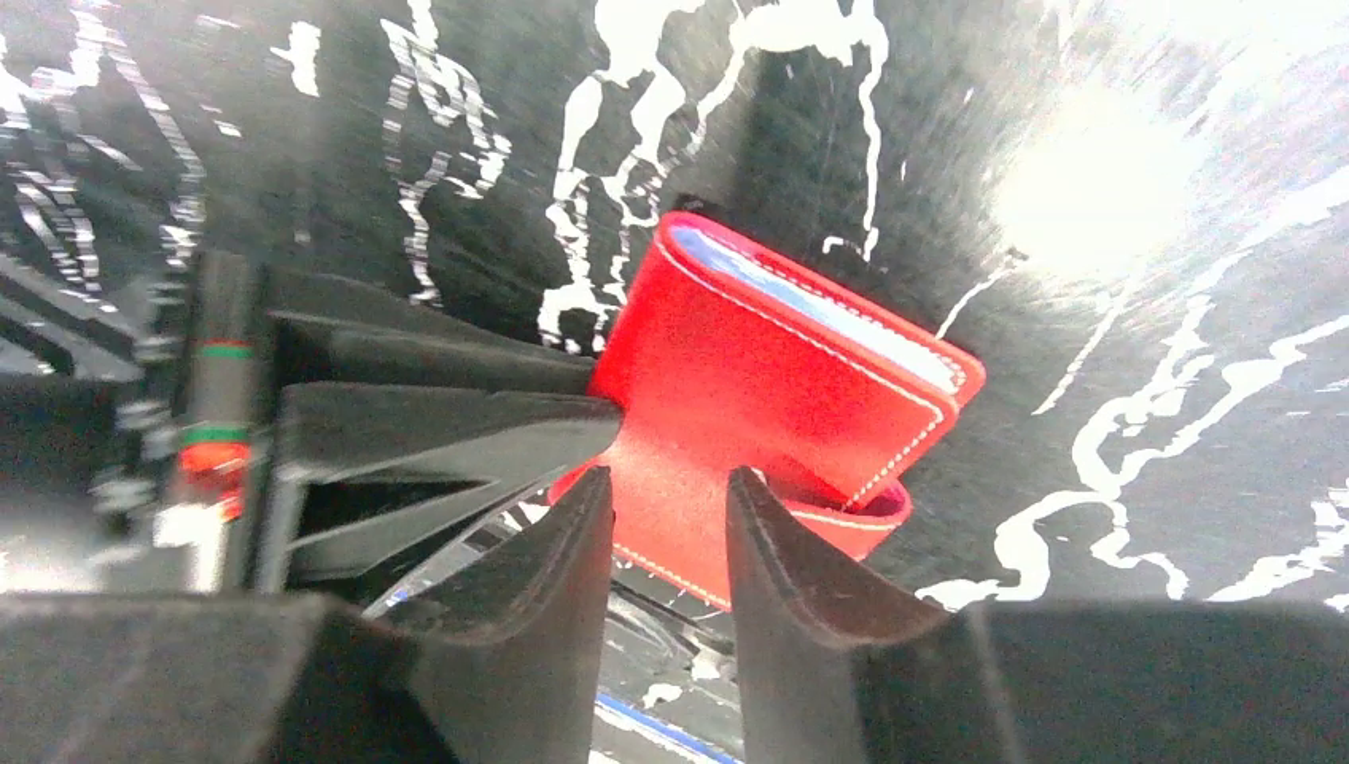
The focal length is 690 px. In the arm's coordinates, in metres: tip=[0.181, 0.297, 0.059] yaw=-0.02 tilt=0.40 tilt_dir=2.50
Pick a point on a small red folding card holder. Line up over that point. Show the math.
Small red folding card holder: at (765, 374)
Where the gripper would land: (697, 412)
Offset right in the image ≈ 0.016 m
Offset up in the image ≈ 0.016 m
Image right, in the arm's axes = (cos(yaw), sin(yaw)) = (cos(-0.02), sin(-0.02)) = (1.000, -0.020)
Image up, in the arm's axes = (-sin(yaw), cos(yaw)) = (0.020, 1.000)
Move = offset right × image right + offset up × image up = 0.016 × (1.000, -0.020) + 0.016 × (0.020, 1.000) = (0.016, 0.016) m
Goal = tip + move = (0.181, 0.297) + (0.016, 0.016) = (0.197, 0.313) m
Distance to move = √(0.016² + 0.016²) = 0.023 m
Lined up before moving (within 0.02 m)? 0.023 ≥ 0.02, so no
